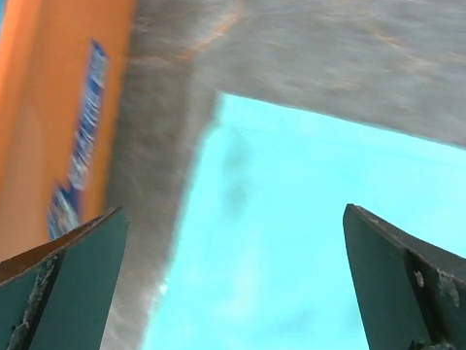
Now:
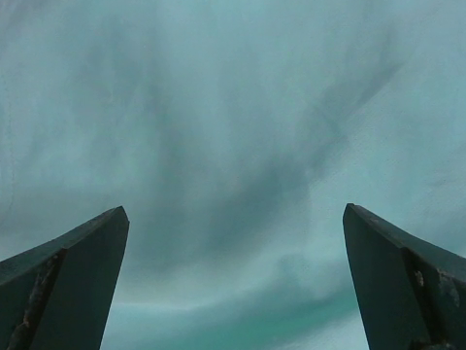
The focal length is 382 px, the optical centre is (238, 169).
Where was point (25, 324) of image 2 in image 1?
on the gripper
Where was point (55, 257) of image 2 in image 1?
on the gripper
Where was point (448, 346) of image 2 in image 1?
on the gripper
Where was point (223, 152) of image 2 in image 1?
out of view
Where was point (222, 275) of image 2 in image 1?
out of view
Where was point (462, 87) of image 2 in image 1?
out of view
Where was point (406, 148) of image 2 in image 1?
out of view
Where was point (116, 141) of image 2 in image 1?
out of view
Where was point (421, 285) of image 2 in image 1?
on the gripper
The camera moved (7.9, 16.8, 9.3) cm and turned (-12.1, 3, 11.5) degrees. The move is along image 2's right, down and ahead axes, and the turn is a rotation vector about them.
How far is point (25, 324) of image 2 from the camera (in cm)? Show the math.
Same point in image 1: it moves with the camera, so can't triangulate
Depth by eye ≈ 8.0 cm
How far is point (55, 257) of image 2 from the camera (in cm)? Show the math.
Same point in image 1: it moves with the camera, so can't triangulate
Depth by eye ≈ 9.6 cm
